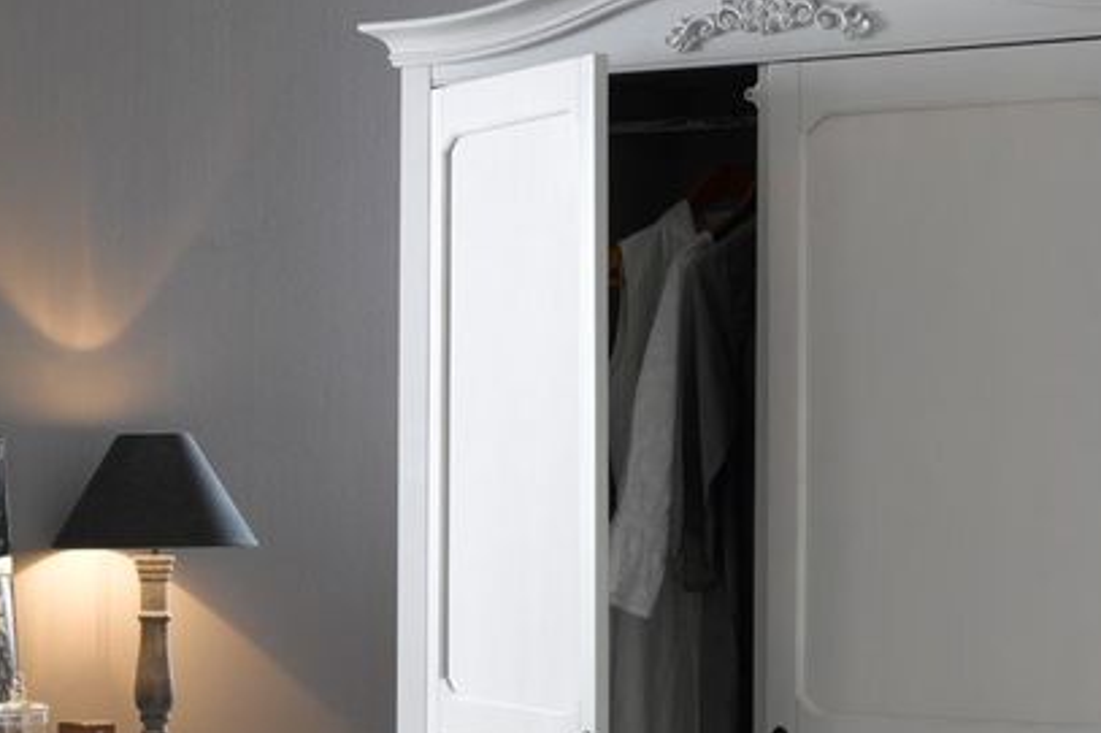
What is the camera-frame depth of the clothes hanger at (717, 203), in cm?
436.7
